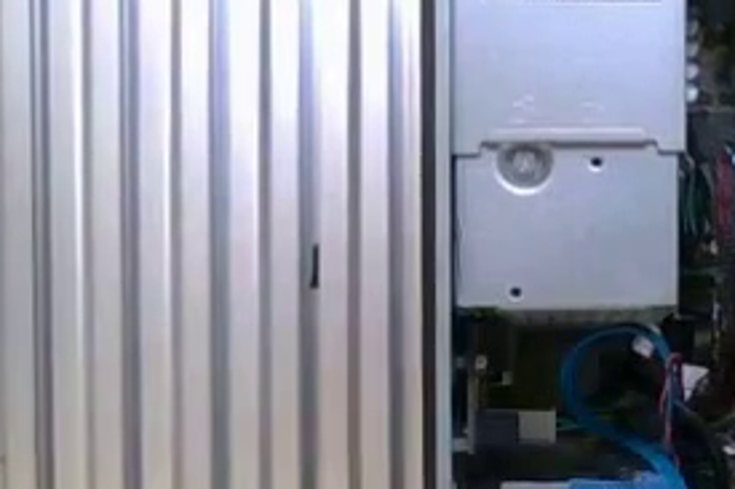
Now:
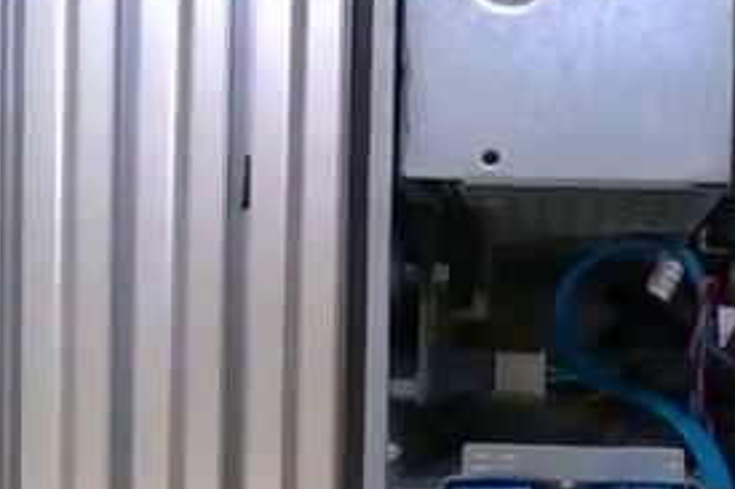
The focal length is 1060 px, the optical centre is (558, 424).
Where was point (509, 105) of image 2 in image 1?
[527, 256]
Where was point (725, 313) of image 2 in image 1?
[690, 372]
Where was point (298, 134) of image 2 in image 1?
[355, 228]
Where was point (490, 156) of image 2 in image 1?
[515, 291]
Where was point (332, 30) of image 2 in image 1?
[381, 145]
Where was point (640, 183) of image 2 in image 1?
[616, 306]
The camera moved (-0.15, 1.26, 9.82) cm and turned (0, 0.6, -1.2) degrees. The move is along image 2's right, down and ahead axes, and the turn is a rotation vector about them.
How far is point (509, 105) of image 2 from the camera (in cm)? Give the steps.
In image 1: (527, 256)
Lens distortion: small
With the camera's turn undone = (527, 256) rotated by (0, -0.6, 1.2) degrees = (519, 255)
Shift in y = 255 - 105 = 150 px
Pixels from centre = 255 - 424 = -169 px
Depth = (focal length · move down - pixels from centre · move ahead) / shift = (1060 · 1.26 - (-169) · 9.82) / 150 = (1335.6 - (-1659.58)) / 150 = 2995.18 / 150 = 20.0 cm
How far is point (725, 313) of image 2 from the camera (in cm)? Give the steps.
In image 1: (690, 372)
Lens distortion: small
With the camera's turn undone = (690, 372) rotated by (0, -0.6, 1.2) degrees = (680, 375)
Shift in y = 375 - 313 = 62 px
Pixels from centre = 375 - 424 = -49 px
Depth = (focal length · move down - pixels from centre · move ahead) / shift = (1060 · 1.26 - (-49) · 9.82) / 62 = (1335.6 - (-481.18)) / 62 = 1816.78 / 62 = 29.3 cm
